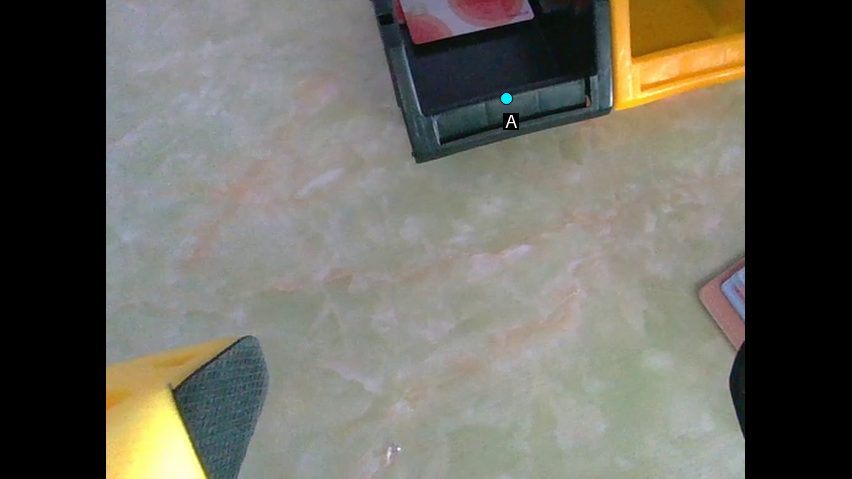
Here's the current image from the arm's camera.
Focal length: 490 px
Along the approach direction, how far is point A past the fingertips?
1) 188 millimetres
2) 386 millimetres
1)
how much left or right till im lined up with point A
2 millimetres right
